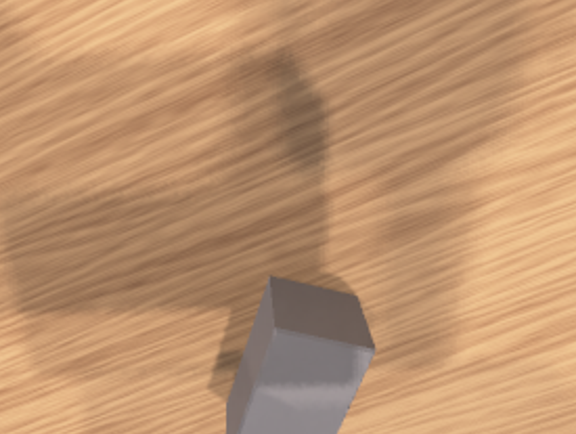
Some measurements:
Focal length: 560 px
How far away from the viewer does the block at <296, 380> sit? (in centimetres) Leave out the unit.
14.1
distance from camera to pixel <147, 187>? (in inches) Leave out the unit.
5.6
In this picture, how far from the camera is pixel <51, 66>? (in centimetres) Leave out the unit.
12.7
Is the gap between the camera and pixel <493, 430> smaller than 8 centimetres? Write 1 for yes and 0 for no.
0
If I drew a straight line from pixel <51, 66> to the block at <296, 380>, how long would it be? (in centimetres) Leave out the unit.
9.7
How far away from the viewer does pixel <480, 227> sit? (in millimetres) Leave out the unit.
155
